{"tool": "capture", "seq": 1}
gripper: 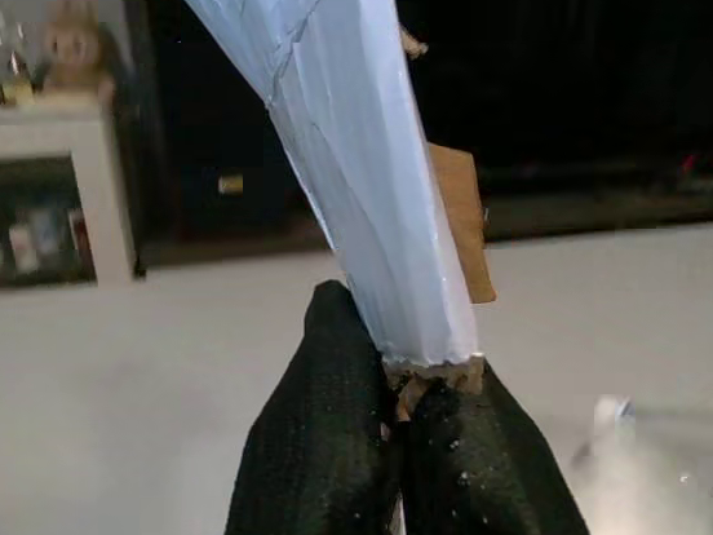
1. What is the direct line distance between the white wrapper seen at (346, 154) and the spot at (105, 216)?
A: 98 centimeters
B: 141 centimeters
A
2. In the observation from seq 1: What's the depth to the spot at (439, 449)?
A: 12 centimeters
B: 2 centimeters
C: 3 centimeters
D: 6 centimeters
D
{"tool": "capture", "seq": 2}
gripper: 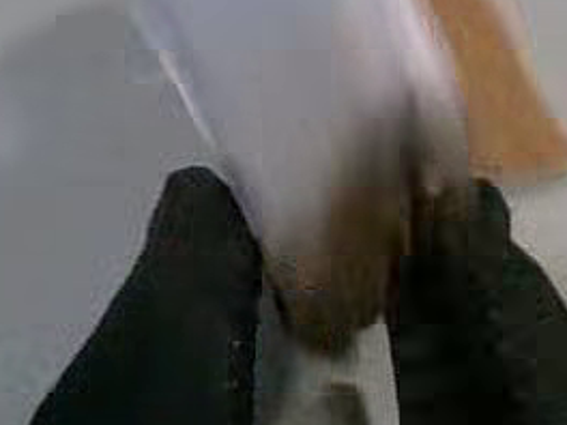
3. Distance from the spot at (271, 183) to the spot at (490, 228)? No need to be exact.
2 centimeters.
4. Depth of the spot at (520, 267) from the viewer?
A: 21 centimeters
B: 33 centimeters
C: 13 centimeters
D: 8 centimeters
D
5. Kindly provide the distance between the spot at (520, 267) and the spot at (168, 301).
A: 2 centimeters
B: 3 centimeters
B
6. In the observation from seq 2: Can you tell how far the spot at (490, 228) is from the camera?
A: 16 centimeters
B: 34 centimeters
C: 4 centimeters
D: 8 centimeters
D
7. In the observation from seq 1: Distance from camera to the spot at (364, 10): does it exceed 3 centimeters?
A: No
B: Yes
B
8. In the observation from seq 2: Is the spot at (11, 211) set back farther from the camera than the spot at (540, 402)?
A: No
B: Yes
B
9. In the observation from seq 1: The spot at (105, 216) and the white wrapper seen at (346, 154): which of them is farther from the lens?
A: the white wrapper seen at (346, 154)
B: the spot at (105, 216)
B
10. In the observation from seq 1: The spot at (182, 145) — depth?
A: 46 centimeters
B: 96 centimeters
B
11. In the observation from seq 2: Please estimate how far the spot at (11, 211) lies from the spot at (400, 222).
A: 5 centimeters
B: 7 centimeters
B
